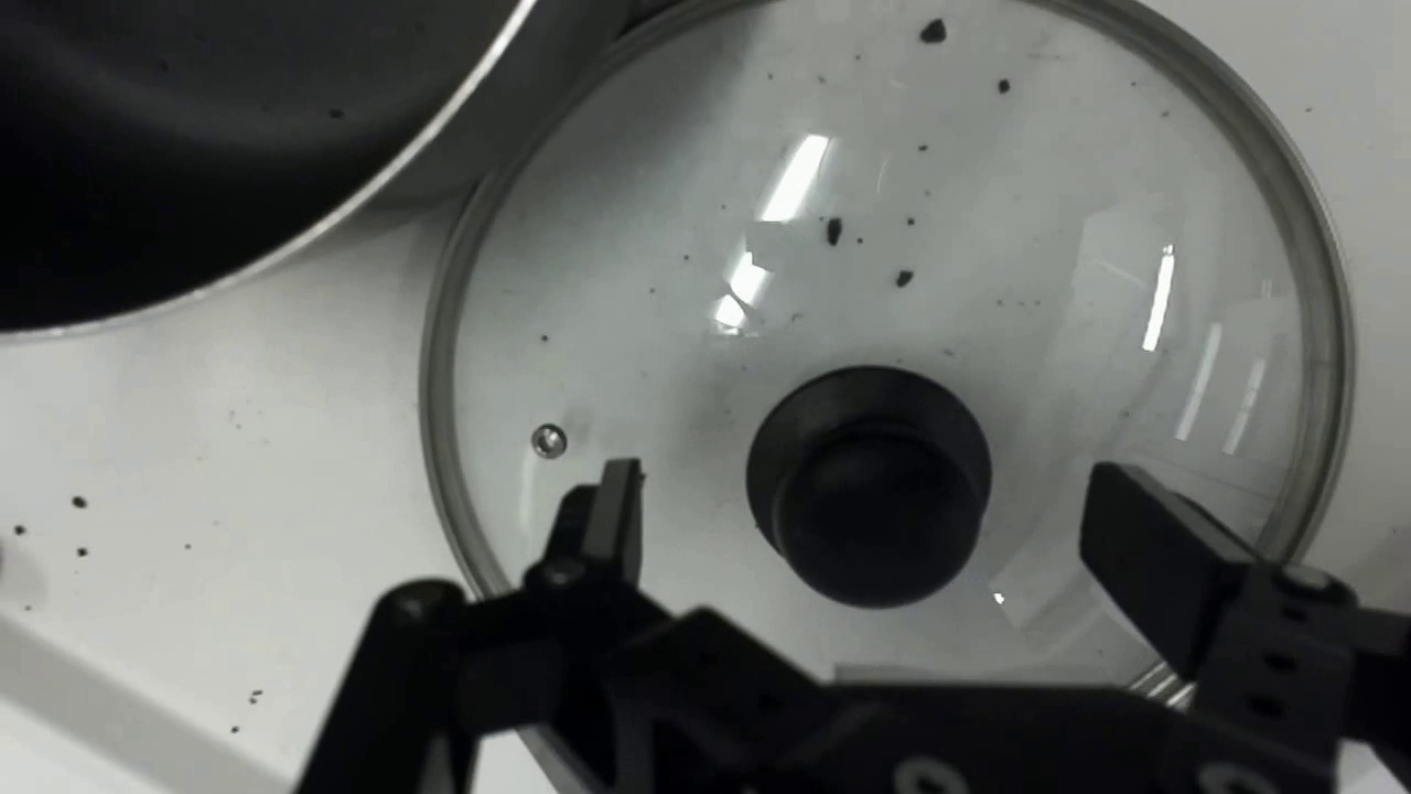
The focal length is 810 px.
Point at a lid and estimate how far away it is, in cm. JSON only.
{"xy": [918, 211], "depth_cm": 21.4}
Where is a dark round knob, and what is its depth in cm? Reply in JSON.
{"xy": [874, 503], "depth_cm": 19.4}
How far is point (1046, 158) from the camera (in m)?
0.207
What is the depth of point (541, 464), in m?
0.247
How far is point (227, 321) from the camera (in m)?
0.242
